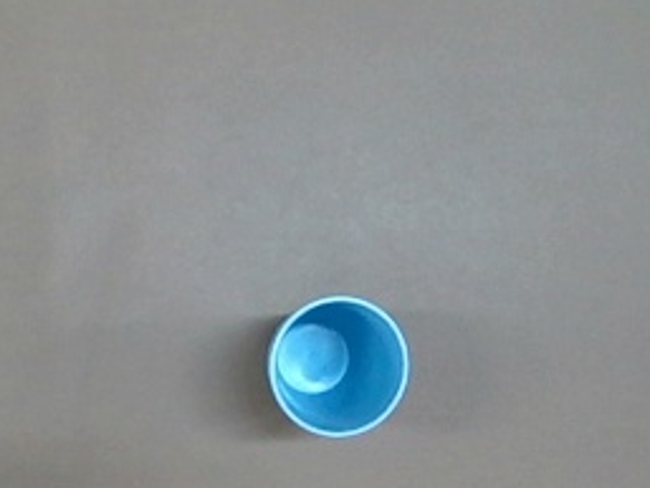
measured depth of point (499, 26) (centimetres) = 68
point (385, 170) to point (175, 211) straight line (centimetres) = 14
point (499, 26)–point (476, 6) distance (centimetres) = 2
